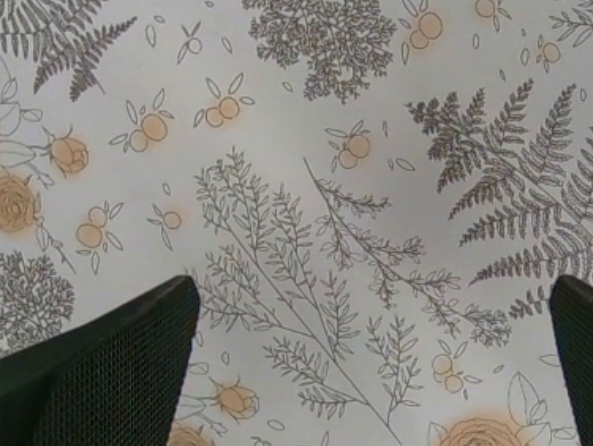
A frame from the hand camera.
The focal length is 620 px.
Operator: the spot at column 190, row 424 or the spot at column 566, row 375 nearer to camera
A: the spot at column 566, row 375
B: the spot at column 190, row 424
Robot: A
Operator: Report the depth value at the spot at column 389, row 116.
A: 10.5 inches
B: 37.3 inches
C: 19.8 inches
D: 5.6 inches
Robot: A
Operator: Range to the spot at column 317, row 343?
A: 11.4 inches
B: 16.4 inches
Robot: A
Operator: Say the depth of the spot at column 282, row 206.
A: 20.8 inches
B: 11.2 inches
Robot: B
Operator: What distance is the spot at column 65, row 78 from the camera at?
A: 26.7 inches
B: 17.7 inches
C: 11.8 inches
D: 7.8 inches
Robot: C
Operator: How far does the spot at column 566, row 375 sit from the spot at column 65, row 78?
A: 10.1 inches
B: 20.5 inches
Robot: A
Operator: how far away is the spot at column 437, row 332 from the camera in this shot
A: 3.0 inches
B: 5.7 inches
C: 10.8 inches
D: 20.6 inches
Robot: C
